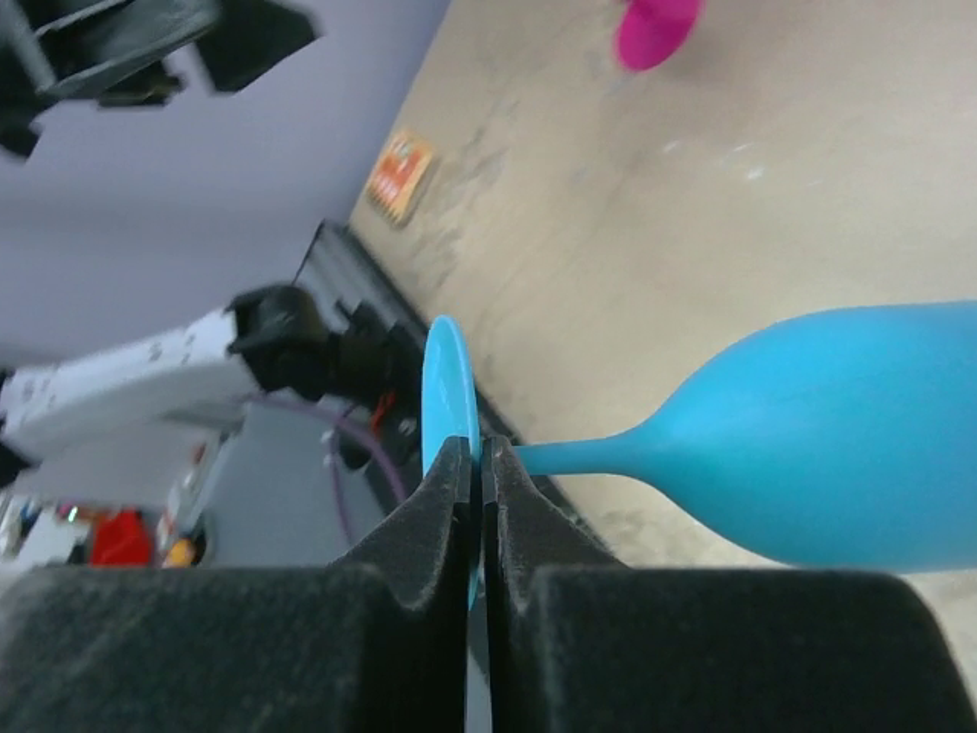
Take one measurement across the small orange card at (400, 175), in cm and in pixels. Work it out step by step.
True span: about 8.7 cm
Endpoints: (382, 213), (419, 137)
Span in the image = sqrt((419 - 382)^2 + (213 - 137)^2) = 85 px
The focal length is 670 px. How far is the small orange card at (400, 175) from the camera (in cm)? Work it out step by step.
Depth = focal length * true span / span in the image = 670 * 8.7 / 85 = 68.6 cm
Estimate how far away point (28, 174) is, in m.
0.67
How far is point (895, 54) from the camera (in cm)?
33.5
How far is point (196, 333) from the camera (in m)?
0.54
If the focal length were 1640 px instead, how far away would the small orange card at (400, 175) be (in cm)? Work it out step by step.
Depth = focal length * true span / span in the image = 1640 * 8.7 / 85 = 167.9 cm
